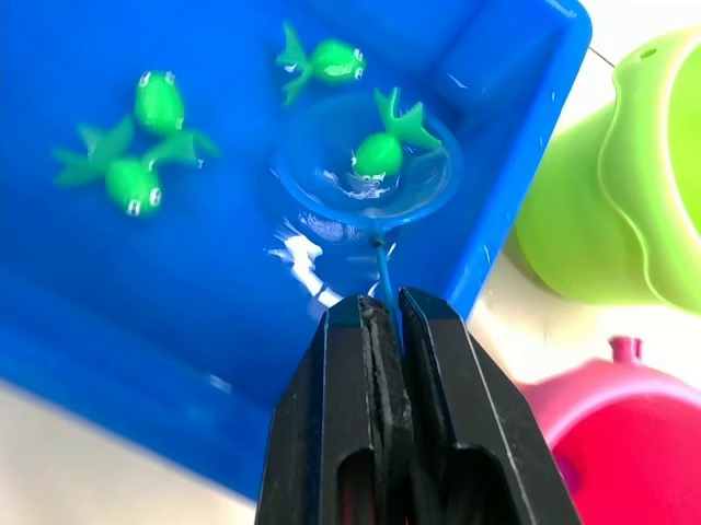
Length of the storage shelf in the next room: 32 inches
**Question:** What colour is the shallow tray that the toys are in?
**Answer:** The tray is bright blue.

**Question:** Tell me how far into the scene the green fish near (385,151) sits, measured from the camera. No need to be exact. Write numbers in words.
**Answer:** Seventeen centimetres.

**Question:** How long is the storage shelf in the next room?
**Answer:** The storage shelf in the next room is 32 inches long.

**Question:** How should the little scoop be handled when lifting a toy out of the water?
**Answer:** Keep a firm hold on its thin handle and raise it slowly and level so the toy doesn't slide off.

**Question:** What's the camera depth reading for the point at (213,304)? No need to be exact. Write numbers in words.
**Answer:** Sixteen centimetres.

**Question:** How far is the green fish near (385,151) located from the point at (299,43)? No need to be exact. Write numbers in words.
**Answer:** Seven centimetres.

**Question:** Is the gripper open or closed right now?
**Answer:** Closed around a thin handle.

